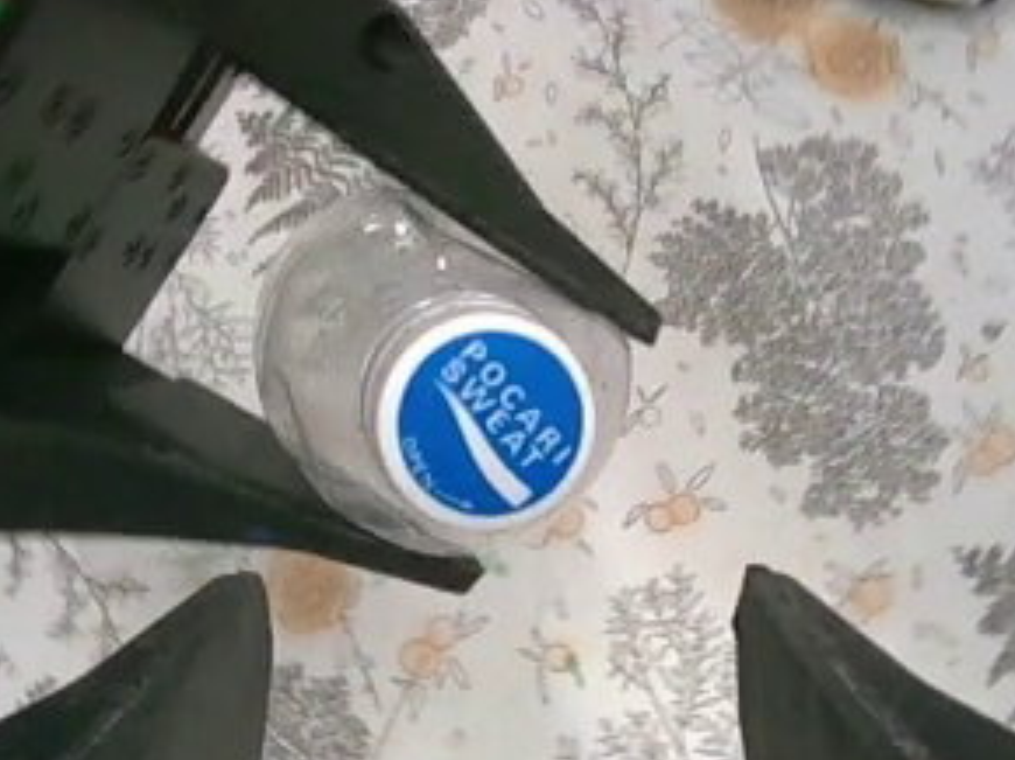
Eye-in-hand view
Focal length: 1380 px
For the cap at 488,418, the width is 1.1 inches.
